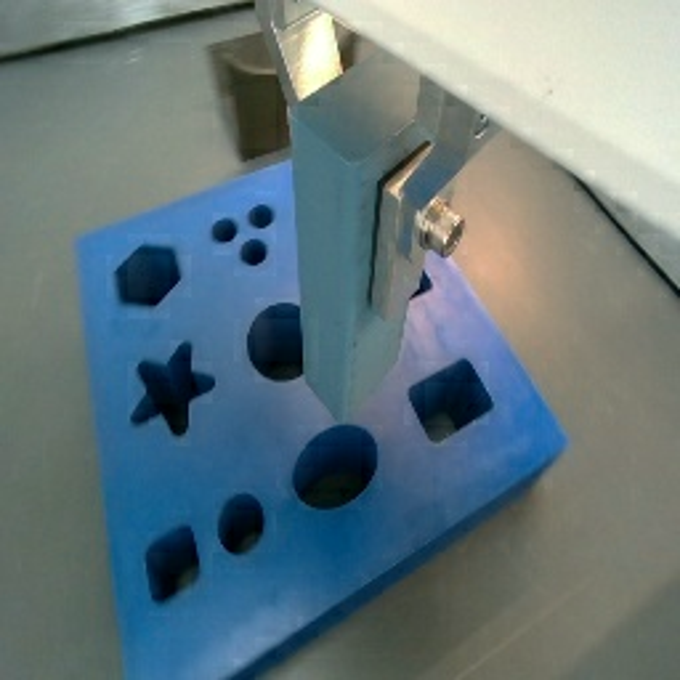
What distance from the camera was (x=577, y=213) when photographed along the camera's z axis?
0.38 m

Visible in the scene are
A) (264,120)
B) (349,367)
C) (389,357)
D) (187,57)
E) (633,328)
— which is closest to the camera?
(349,367)

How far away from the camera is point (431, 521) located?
0.20m

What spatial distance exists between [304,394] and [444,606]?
0.391ft

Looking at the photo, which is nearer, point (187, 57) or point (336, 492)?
point (336, 492)

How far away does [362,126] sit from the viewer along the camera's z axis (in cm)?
10.7

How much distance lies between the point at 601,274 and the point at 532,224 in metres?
0.07

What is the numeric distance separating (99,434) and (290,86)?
0.17 metres

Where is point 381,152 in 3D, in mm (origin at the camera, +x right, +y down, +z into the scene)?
(13, -36, 106)

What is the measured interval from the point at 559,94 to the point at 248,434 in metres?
0.19

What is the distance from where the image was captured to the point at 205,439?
218 mm

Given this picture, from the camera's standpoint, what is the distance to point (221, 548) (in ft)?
0.64

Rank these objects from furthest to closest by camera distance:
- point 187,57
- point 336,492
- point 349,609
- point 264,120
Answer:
point 187,57 → point 264,120 → point 336,492 → point 349,609

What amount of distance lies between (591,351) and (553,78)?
0.985 feet

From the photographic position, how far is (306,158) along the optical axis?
112 millimetres

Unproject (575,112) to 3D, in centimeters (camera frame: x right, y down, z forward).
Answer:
(3.6, -2.5, 6.1)

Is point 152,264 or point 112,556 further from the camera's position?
point 152,264

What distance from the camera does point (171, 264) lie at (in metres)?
0.28

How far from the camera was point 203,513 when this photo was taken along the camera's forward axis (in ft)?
0.66

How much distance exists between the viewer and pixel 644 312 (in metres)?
0.33

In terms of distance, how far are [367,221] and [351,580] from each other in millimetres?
130

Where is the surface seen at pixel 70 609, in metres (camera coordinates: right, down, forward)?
(-0.144, 0.110, 0.226)

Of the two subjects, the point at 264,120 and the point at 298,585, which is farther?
the point at 264,120
